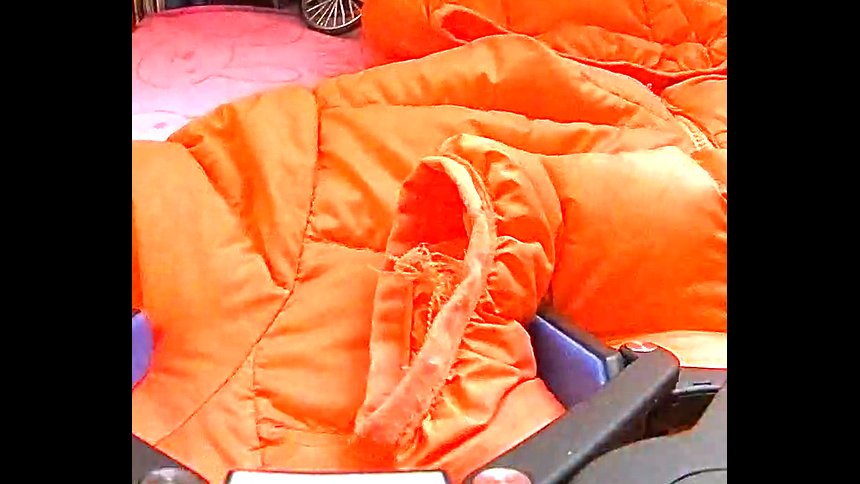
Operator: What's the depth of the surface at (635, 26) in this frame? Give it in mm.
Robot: Around 320 mm.
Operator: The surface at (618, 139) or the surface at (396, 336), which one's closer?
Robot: The surface at (396, 336).
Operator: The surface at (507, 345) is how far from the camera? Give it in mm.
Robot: Around 120 mm.
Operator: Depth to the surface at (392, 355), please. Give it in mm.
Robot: Around 115 mm.
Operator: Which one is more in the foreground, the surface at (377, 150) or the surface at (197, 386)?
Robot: The surface at (197, 386).
